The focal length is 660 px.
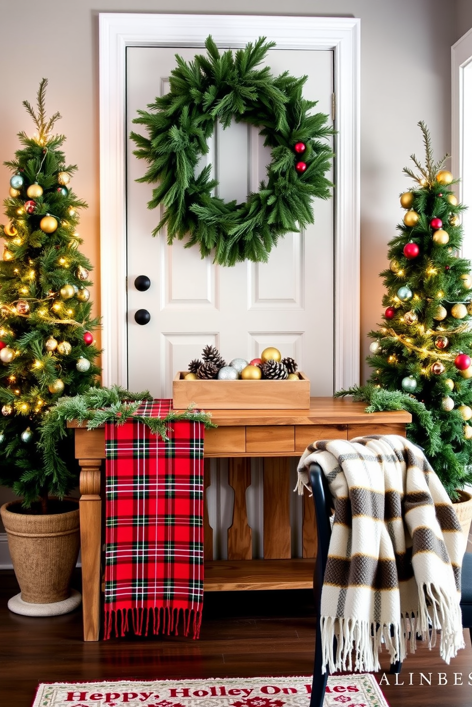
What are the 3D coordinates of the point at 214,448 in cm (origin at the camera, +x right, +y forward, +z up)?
(-8, 232, -34)

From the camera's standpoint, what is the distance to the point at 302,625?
245 centimetres

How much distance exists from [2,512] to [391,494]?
5.38 feet

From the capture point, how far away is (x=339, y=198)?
2.95m

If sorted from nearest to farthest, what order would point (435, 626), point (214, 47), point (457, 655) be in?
point (435, 626)
point (457, 655)
point (214, 47)

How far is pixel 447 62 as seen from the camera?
297cm

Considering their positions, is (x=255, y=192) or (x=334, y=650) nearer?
(x=334, y=650)

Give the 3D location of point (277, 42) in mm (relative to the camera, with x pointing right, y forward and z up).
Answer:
(180, 2875, 1365)

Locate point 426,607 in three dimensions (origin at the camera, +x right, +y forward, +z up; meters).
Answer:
(0.43, 1.49, -0.58)

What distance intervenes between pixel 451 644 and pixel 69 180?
215 centimetres

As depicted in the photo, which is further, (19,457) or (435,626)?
(19,457)

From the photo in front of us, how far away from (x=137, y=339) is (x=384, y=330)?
3.60 ft

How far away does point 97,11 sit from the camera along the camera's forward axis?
9.45 feet

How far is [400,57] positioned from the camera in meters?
2.96

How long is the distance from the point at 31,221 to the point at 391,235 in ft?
5.14

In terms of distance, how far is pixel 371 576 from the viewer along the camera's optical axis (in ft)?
4.86

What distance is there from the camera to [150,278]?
9.57 feet

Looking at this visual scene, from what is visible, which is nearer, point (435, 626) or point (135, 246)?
point (435, 626)

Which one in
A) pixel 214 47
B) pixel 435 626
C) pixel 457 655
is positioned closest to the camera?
pixel 435 626

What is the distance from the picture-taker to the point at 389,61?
2.96 metres

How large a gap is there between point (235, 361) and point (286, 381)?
221 mm

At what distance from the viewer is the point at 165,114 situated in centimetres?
269

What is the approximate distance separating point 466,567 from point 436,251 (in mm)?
1253
